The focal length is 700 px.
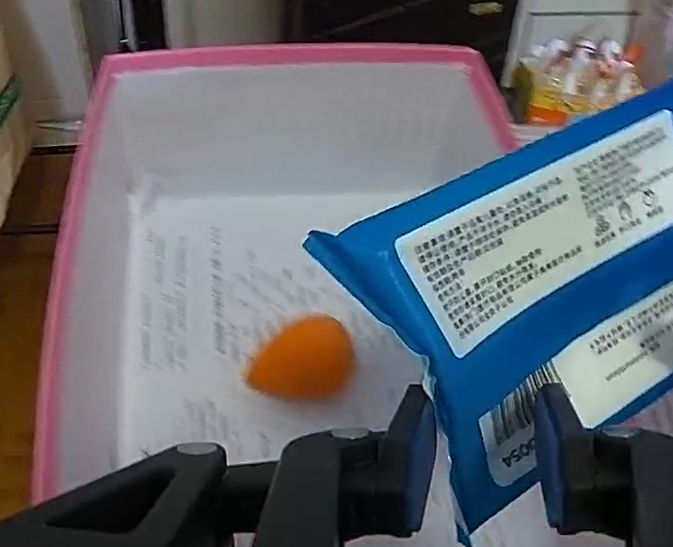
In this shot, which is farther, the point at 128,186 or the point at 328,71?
the point at 128,186

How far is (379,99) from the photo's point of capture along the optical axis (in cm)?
38.2

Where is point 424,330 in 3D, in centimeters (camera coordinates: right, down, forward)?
(1.9, 1.2, 15.2)

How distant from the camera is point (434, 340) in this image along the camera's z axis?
0.499 feet

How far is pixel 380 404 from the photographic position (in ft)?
1.13

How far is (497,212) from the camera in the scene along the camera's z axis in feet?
0.53

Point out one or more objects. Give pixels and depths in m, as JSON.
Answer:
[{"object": "orange egg-shaped sponge", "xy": [302, 365], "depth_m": 0.327}, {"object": "pink box", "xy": [74, 222], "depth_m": 0.280}, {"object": "black suitcase", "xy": [404, 1], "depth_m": 0.938}]

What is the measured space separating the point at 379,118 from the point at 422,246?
0.25 meters

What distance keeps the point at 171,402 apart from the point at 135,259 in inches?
3.79

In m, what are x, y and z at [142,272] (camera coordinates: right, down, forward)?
(-0.111, 0.000, 0.390)

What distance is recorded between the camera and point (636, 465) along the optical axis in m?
0.10

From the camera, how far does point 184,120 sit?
0.38 meters

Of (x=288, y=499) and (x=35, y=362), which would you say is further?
(x=35, y=362)

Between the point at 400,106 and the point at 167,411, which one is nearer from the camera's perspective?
the point at 167,411

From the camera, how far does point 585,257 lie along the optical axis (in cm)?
16.4

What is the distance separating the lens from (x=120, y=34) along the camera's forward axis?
136.2 centimetres

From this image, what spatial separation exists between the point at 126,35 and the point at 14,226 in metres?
0.46

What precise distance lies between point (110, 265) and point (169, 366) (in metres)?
0.06
